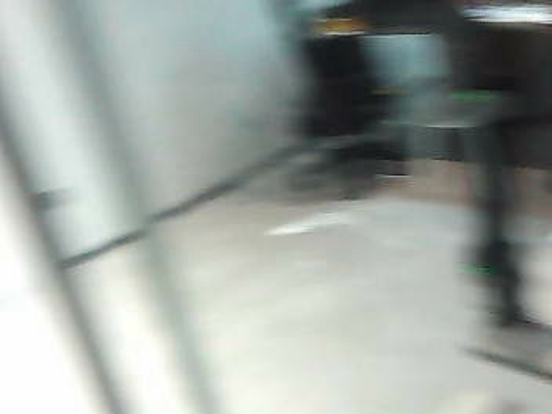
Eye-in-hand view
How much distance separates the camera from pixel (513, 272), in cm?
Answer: approximately 111.1 centimeters
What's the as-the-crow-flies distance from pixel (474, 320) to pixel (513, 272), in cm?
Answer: approximately 16.3 centimeters
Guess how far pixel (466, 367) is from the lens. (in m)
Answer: approximately 1.125 meters
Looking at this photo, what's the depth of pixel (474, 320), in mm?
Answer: approximately 1239 millimeters
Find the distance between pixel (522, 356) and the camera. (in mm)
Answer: approximately 1079 millimeters
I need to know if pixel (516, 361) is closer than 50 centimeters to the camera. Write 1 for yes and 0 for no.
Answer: 0
